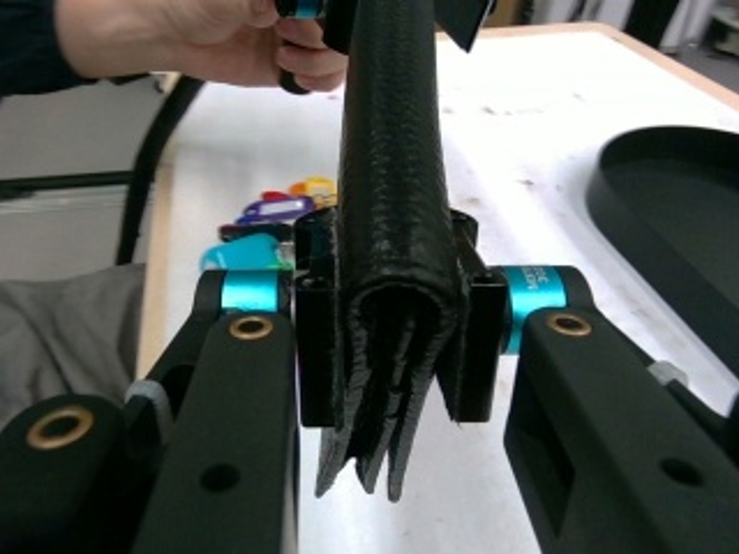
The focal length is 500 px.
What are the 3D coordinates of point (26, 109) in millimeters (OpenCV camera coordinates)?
(-1336, -652, 1866)

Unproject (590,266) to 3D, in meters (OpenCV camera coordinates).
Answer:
(0.134, -0.006, 0.313)

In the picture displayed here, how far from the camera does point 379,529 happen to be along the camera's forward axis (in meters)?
0.20

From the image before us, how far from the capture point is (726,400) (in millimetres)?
247

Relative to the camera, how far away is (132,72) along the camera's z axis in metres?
0.33

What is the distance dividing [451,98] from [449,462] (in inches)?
14.49

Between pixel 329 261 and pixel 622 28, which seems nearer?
pixel 329 261

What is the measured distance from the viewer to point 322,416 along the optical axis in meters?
0.10

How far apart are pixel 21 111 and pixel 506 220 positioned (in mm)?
2170

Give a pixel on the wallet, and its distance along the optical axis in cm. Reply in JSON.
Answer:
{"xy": [396, 208], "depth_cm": 9.0}

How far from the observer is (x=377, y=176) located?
0.311 feet

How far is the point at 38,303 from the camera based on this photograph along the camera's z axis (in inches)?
15.40

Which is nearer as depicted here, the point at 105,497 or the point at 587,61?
the point at 105,497

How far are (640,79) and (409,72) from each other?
0.52 metres

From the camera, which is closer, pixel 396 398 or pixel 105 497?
pixel 105 497

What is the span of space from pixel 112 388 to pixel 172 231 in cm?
12.9

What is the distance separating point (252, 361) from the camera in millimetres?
67

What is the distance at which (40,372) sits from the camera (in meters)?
0.34
